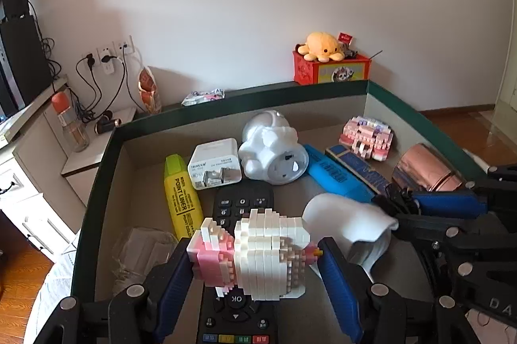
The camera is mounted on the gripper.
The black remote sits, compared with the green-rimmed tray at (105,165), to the right in the photo.
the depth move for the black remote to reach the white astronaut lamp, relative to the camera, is farther
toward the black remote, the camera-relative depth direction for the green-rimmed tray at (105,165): closer
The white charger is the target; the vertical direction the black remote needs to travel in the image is up.
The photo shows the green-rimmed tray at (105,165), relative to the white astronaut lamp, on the left.
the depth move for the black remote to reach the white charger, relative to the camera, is farther
